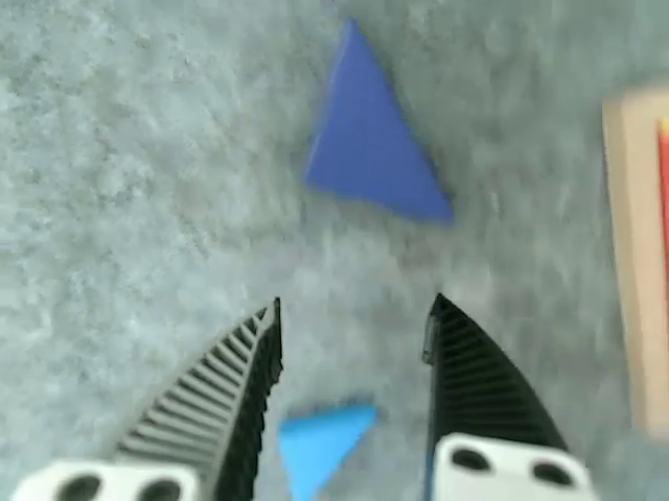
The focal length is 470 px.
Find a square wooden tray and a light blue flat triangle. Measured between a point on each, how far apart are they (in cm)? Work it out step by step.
Square wooden tray: pixel (637, 261), depth ≈ 14.6 cm
Light blue flat triangle: pixel (320, 438), depth ≈ 16.1 cm
Difference across the image ≈ 11.5 cm
Depth difference = 16.1 - 14.6 = 1.5 cm
Total distance = √(difference across the image² + depth difference²) = √(11.5² + 1.5²) = 11.6 cm
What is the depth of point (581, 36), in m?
0.14
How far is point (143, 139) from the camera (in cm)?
13.9
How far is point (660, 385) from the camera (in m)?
0.16
